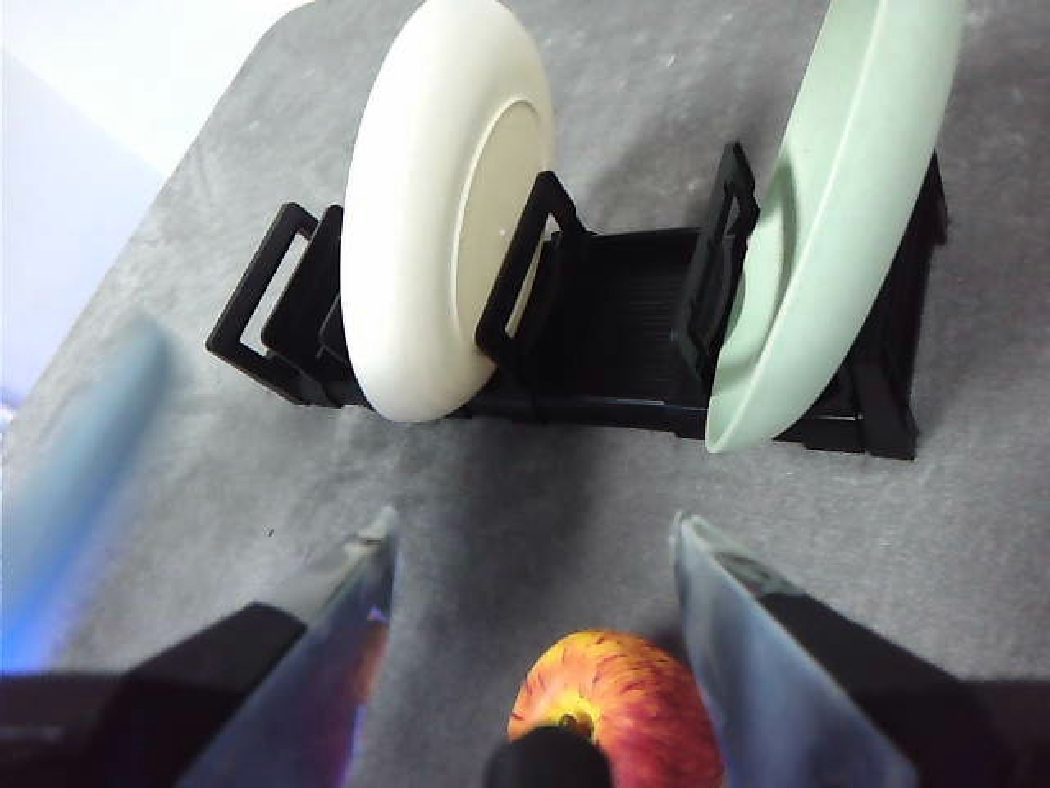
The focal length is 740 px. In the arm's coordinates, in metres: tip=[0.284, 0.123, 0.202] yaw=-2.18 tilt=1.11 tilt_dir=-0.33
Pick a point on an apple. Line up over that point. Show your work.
Apple: at (614, 713)
Where the gripper would land: (783, 758)
Gap right in the picture ~ -0.039 m
Gap up in the picture ~ 0.005 m
Picture right, in the arm's axes = (cos(yaw), sin(yaw)) = (cos(-2.18), sin(-2.18)) = (-0.572, -0.820)
Picture up, in the arm's axes = (-sin(yaw), cos(yaw)) = (0.820, -0.572)
Move = gap right * picture right + gap up * picture up = -0.039 * (-0.572, -0.820) + 0.005 * (0.820, -0.572) = (0.026, 0.029) m
Target = tip + move = (0.284, 0.123) + (0.026, 0.029) = (0.310, 0.152) m
Length of the move = sqrt(0.026**2 + 0.029**2) = 0.039 m
Lined up to begin with (within 0.02 m)? 0.039 >= 0.02, so no
